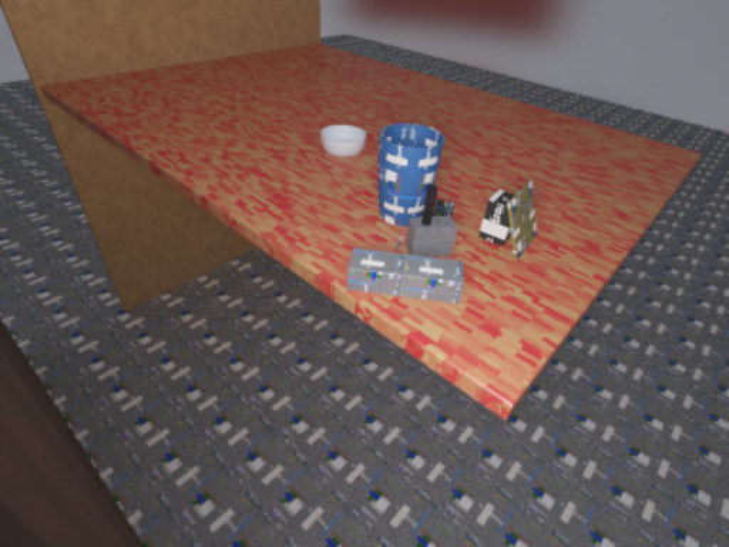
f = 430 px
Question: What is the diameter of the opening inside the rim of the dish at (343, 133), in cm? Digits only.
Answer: 9.4

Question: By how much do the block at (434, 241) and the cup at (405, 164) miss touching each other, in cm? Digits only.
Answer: 4.6

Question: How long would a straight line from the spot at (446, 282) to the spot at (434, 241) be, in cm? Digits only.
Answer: 10.3

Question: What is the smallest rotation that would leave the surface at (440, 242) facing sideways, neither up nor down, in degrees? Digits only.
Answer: 0

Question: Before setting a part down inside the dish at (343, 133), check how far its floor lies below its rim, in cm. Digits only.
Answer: 2.9

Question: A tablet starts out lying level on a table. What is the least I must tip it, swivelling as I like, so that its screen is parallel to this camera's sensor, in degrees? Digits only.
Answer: 51

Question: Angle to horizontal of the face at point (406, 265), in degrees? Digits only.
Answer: 0

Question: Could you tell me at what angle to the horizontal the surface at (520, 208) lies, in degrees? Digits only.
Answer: 67

